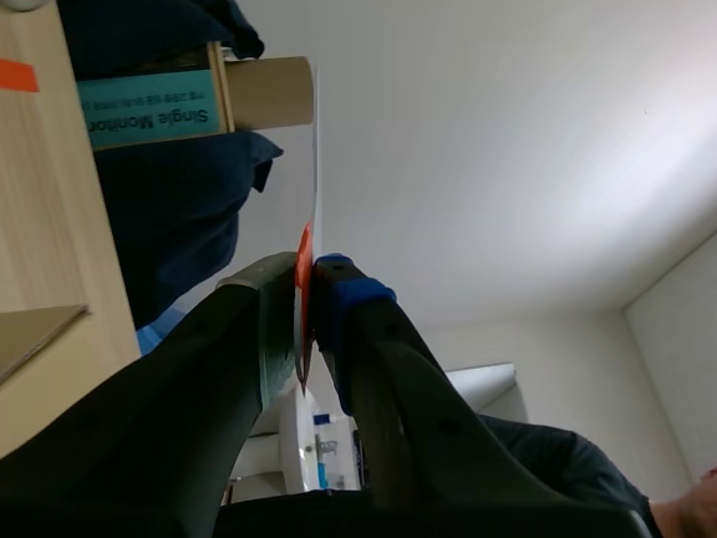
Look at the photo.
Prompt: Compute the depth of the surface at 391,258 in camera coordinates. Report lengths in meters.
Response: Along the camera's viewing axis, the surface at 391,258 is 1.81 metres out.

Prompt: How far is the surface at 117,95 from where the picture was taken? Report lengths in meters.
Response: The photo places the surface at 117,95 at a depth of 0.49 metres.

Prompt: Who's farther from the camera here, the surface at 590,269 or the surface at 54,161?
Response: In this photo, of the surface at 590,269 and the surface at 54,161, the more distant one is the surface at 590,269.

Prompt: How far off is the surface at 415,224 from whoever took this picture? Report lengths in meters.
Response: Seen from the camera, the surface at 415,224 lies at a depth of 1.63 metres.

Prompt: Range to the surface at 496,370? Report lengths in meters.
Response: Along the camera's viewing axis, the surface at 496,370 is 2.47 metres out.

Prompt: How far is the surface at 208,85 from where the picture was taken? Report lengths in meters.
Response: From the viewpoint of this photo, the surface at 208,85 is 0.51 metres away.

